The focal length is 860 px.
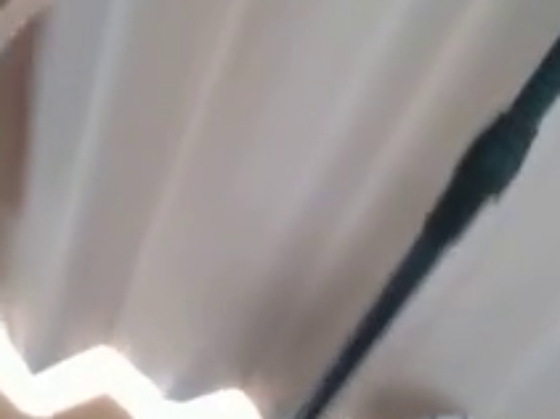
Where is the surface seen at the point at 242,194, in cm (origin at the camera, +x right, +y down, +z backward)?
(-4.4, -1.4, -99.7)

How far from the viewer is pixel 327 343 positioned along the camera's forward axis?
119.6 cm

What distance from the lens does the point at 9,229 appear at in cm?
103.9

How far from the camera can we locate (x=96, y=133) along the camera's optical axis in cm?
92.9

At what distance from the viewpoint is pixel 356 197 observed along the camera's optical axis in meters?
0.996

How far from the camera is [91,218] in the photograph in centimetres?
102.3

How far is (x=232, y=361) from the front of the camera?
1237mm

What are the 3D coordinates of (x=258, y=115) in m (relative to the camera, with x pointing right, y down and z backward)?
(-0.023, -0.095, -0.908)

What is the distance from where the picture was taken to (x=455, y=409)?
1183mm

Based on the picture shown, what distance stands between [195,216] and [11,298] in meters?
0.310

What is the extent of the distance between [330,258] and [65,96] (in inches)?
15.02

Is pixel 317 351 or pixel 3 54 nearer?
pixel 3 54

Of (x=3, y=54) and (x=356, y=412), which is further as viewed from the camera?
(x=356, y=412)

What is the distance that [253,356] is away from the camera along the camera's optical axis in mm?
1233

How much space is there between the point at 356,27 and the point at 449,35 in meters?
0.087

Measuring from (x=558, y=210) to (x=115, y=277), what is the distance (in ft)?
1.764

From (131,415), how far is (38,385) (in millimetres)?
131

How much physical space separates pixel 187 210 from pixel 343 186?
18.3 centimetres

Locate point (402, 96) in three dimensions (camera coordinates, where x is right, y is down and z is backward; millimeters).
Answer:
(120, -110, -890)

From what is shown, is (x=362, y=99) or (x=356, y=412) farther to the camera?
(x=356, y=412)

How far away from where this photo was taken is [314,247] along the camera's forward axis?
1.063 m
